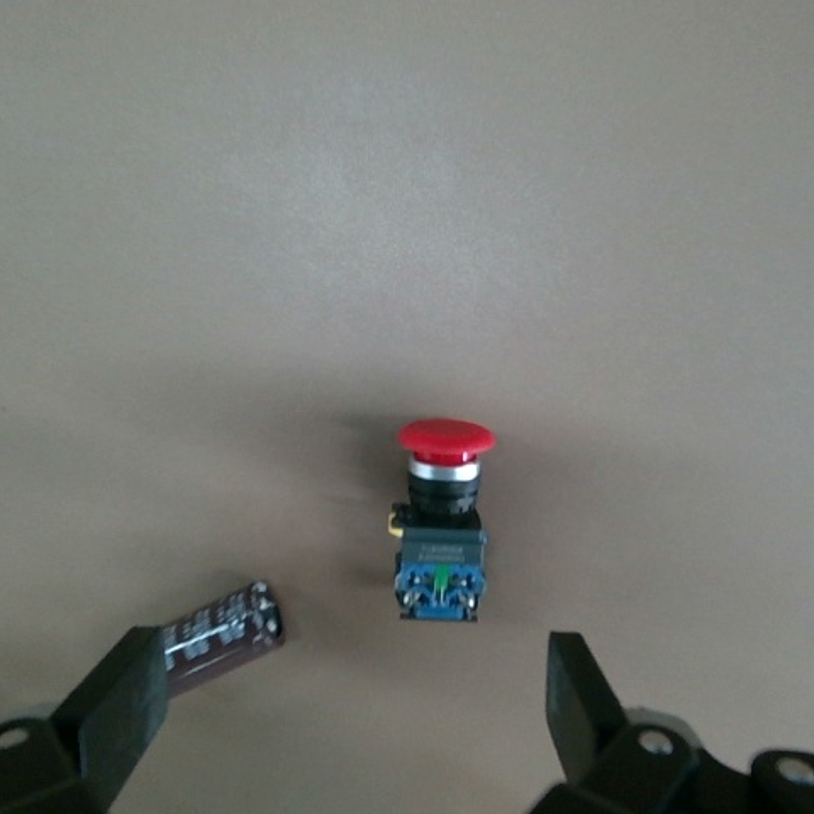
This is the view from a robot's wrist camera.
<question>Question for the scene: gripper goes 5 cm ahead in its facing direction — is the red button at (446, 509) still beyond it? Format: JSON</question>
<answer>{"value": true}</answer>
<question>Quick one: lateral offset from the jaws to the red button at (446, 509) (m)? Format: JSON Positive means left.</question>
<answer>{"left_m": -0.028}</answer>
